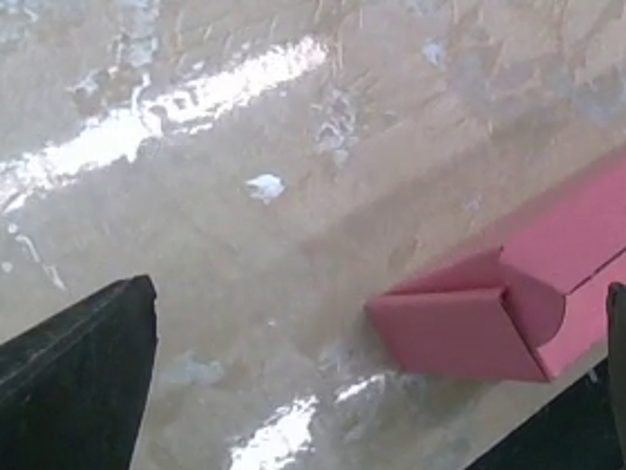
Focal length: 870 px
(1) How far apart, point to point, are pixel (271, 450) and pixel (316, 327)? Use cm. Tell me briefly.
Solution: Close to 3.7 centimeters.
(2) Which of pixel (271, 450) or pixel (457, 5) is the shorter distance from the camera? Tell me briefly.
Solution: Going with pixel (271, 450).
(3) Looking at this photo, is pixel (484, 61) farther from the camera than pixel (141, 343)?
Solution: Yes.
